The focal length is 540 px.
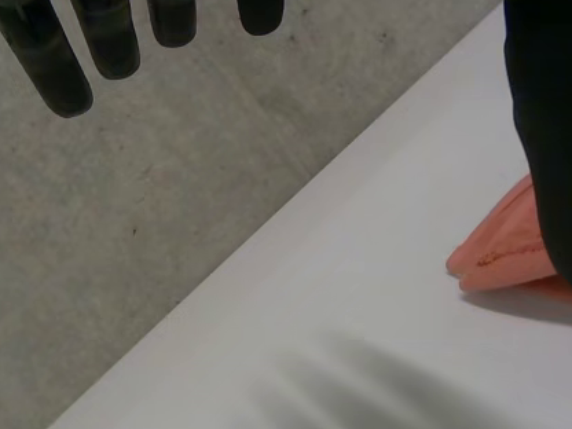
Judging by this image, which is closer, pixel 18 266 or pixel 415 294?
pixel 415 294

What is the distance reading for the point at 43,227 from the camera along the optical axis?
591 mm

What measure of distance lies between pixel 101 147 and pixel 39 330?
0.217m

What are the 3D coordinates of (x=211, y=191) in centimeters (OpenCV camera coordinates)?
(-9.1, -2.7, 65.9)

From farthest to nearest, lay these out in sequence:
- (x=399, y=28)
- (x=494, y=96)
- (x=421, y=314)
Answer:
(x=399, y=28), (x=494, y=96), (x=421, y=314)

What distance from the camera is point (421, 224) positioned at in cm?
41.2

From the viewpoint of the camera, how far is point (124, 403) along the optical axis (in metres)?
0.486

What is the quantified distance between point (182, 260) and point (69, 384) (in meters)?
0.190

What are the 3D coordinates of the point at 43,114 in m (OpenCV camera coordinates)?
(-0.266, -0.109, 0.589)

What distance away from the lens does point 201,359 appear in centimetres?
45.7

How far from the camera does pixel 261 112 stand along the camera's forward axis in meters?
0.680

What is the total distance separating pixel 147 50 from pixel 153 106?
0.211 ft

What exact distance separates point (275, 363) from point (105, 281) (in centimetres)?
31.7

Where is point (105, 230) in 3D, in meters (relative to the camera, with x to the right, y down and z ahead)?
(-0.207, 0.018, 0.615)

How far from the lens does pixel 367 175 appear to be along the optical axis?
57.5 cm

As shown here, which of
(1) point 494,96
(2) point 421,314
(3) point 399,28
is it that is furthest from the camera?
(3) point 399,28

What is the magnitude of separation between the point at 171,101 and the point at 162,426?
38.2 centimetres

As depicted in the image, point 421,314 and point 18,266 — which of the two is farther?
point 18,266

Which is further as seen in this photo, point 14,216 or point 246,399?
point 14,216

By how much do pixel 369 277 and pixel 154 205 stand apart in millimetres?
327

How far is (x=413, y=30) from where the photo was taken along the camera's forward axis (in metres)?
0.757

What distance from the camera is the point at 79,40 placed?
1.961ft

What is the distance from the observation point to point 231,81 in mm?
666
